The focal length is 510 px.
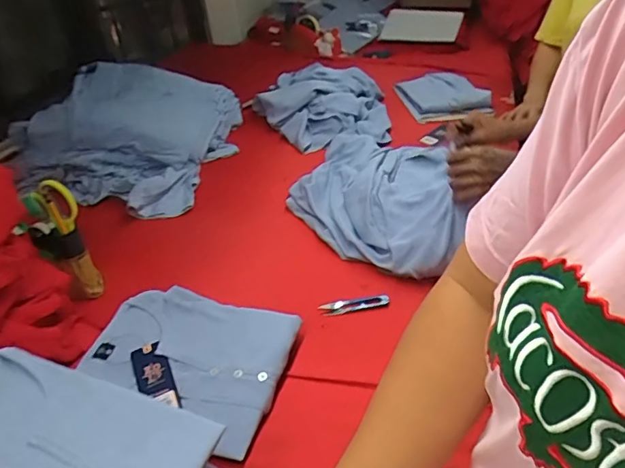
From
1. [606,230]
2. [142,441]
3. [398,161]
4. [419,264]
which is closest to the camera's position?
[606,230]

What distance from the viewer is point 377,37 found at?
75.78 inches

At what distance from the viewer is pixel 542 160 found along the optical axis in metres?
0.309

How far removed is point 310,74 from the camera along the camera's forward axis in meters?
1.341

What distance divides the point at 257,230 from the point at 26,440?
25.22 inches

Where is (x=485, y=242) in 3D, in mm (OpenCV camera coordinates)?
(128, 6, 381)

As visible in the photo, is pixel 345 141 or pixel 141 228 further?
pixel 345 141

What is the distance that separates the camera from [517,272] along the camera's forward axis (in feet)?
0.947

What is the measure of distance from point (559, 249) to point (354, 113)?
1058mm

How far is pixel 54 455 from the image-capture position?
1.415ft

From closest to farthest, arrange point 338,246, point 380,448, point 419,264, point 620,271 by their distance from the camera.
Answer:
point 620,271 → point 380,448 → point 419,264 → point 338,246

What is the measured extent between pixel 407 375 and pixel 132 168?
0.852 m

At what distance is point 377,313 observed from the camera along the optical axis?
76.9 cm

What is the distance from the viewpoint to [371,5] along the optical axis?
2.107 metres

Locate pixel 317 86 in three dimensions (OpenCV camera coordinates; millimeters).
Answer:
(13, -370, 1285)

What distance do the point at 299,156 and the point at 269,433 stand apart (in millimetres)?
751

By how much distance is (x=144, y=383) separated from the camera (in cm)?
65.8

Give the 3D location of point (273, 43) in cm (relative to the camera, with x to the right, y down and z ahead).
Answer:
(-14.7, -71.7, 193.1)

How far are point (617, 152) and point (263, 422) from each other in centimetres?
50.0

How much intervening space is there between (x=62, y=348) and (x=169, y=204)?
38.8 centimetres

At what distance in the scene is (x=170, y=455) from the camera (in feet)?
1.428

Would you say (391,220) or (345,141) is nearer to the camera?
(391,220)
